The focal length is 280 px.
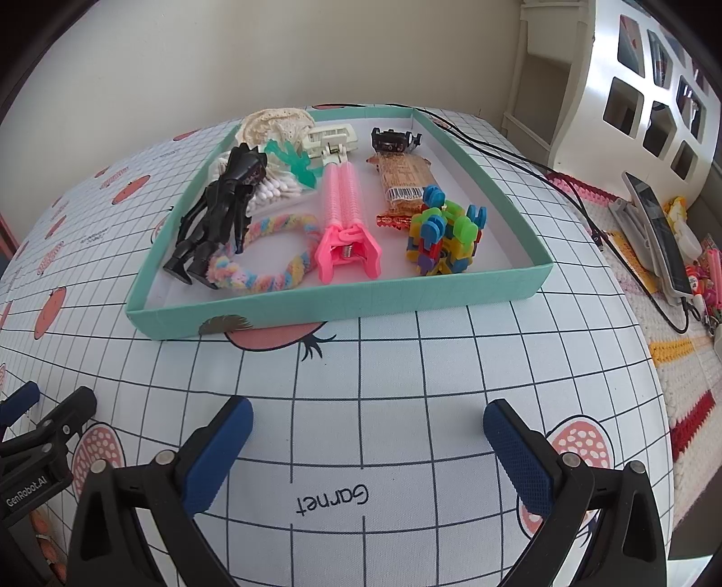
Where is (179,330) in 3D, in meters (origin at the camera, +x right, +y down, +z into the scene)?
(-0.098, 0.006, 0.123)

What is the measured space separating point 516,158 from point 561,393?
29.8 centimetres

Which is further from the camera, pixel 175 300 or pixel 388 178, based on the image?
pixel 388 178

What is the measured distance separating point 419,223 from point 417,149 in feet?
0.61

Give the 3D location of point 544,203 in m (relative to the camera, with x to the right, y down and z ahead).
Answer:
(0.174, -0.112, 0.213)

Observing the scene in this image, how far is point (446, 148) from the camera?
0.22 meters

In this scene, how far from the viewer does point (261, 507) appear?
0.09m

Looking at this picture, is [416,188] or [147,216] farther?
[147,216]

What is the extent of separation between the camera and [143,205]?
8.85 inches

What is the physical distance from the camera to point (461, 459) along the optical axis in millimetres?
102

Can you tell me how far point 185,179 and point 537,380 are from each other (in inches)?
14.87

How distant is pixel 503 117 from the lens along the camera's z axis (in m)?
0.41

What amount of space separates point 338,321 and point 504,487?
113mm

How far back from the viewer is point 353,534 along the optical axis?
0.09 meters

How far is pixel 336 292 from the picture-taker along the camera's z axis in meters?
0.12

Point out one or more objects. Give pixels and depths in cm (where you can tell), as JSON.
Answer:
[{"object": "stand", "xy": [634, 235]}, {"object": "cream clip", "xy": [332, 138], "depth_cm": 20.5}, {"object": "snack packet", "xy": [404, 181], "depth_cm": 16.6}, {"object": "shallow teal tray", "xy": [316, 312], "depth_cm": 12.8}, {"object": "colourful block toy", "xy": [445, 235]}, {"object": "pink hair clip", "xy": [345, 221], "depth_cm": 14.5}]

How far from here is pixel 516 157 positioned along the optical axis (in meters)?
0.27

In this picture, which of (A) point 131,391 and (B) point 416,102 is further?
(B) point 416,102
